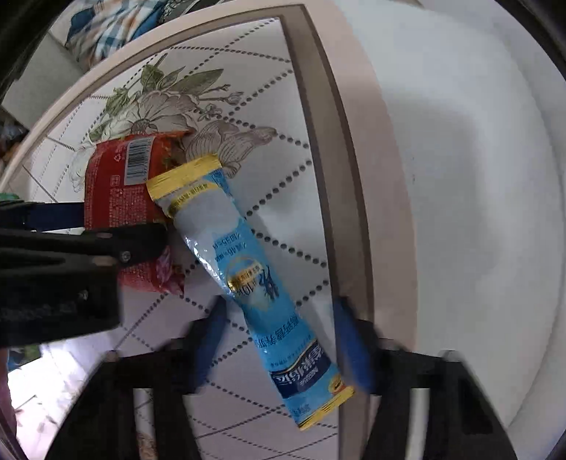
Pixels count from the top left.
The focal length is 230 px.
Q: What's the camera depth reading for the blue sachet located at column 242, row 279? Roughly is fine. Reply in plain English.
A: Roughly 10 centimeters from the viewpoint.
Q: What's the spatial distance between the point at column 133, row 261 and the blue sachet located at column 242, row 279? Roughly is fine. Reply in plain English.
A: My estimate is 5 centimeters.
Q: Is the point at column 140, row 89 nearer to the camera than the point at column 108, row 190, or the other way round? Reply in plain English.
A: The point at column 108, row 190, it seems.
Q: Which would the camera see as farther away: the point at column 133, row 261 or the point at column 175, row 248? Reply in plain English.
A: The more distant is the point at column 175, row 248.
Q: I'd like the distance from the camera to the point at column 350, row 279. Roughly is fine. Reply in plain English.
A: Around 12 centimeters.
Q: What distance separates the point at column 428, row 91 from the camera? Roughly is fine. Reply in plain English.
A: Approximately 11 centimeters.
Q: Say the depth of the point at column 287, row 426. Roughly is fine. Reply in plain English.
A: The depth is 12 centimeters.
